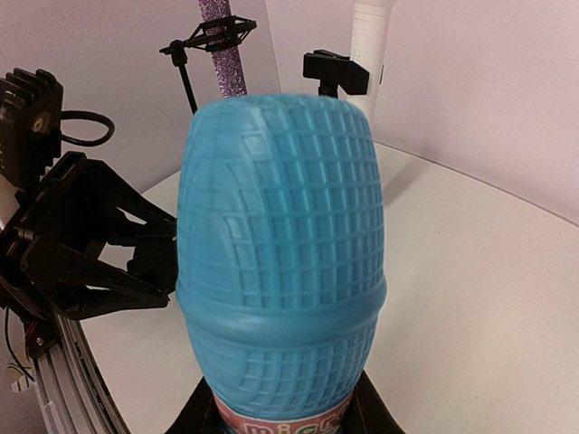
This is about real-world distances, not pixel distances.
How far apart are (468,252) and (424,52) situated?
1.249 ft

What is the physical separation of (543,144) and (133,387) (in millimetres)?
757

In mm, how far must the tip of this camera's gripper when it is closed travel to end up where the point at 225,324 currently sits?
57

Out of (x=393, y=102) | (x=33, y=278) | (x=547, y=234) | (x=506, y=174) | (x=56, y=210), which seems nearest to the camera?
(x=33, y=278)

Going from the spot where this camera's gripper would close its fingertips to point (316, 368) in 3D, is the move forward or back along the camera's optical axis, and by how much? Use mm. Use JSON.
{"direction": "back", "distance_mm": 41}

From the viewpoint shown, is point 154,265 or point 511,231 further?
point 511,231

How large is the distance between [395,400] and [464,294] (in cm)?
17.4

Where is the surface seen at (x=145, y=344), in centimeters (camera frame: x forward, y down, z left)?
(38.3, 17.9, 19.4)

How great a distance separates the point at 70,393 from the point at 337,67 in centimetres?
53.2

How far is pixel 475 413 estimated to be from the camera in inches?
9.74

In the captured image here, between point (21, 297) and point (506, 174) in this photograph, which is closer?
point (21, 297)

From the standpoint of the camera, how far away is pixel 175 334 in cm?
39.1

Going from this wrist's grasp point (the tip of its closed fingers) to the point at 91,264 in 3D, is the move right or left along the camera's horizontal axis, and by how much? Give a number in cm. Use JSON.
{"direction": "left", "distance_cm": 9.8}

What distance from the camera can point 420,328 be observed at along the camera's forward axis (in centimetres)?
34.3

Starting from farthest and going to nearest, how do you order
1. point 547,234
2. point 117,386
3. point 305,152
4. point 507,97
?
point 507,97
point 547,234
point 117,386
point 305,152

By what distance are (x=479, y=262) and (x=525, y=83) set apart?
12.61 inches

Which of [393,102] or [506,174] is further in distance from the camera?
[393,102]

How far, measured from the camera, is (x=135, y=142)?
2.080ft

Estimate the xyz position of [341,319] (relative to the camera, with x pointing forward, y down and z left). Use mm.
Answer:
(52, 18, -10)

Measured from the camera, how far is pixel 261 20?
0.718 meters

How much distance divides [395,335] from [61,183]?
370 mm

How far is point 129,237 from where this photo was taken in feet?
0.648

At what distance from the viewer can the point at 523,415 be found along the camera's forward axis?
0.740 ft

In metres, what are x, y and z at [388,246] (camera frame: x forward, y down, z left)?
(0.453, 0.044, -0.160)

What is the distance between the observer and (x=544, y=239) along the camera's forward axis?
39.6 cm

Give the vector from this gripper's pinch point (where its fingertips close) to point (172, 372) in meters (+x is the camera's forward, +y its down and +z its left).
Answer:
(0.255, 0.146, 0.141)

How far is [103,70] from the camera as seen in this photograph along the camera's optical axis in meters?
0.515
